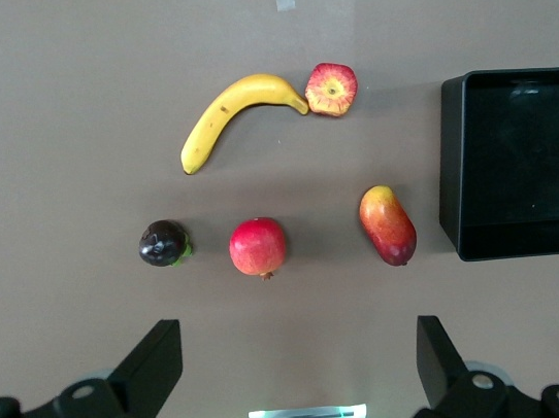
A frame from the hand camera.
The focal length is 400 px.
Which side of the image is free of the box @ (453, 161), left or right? Left.
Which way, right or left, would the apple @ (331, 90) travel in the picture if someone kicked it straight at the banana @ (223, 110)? Left.
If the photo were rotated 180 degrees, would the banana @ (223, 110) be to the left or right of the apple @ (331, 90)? Right.
